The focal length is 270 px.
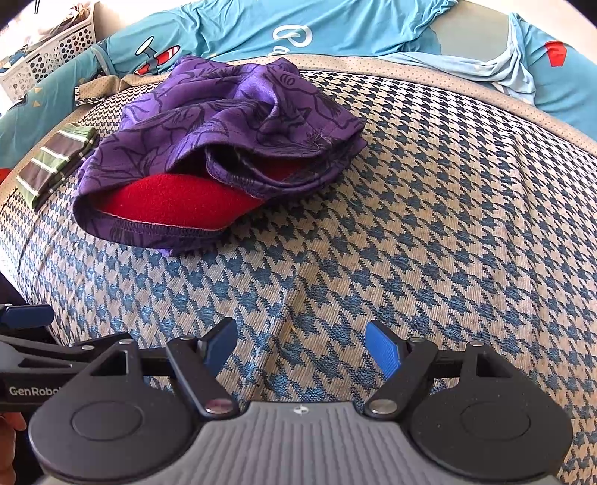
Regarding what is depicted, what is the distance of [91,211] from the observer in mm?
151

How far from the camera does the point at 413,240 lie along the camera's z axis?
0.20 metres

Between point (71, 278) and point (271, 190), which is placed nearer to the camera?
point (271, 190)

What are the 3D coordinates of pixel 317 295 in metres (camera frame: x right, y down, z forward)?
(0.012, 0.024, 0.182)

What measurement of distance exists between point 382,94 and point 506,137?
6.91 inches

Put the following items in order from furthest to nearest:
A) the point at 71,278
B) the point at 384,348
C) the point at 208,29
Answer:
the point at 208,29, the point at 71,278, the point at 384,348

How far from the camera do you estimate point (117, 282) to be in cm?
20.3

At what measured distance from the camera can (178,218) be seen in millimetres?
165

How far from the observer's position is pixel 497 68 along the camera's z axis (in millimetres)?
268

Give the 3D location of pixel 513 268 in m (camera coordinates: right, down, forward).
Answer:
(0.172, 0.008, 0.174)

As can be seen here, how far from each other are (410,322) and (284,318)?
0.264ft

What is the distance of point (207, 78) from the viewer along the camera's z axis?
18.8 cm

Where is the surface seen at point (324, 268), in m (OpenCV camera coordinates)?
(0.017, 0.007, 0.192)

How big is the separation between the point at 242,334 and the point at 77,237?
239 millimetres

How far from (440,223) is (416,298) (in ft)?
0.24

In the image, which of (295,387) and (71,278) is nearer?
(295,387)

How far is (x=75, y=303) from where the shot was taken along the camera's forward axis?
0.649ft

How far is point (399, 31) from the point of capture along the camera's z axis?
310 mm

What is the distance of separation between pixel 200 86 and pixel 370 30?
0.34 m

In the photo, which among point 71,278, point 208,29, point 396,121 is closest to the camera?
point 71,278

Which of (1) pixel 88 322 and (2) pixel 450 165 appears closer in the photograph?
(1) pixel 88 322

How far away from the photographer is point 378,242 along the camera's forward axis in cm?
20.1

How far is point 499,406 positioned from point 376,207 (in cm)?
19.1
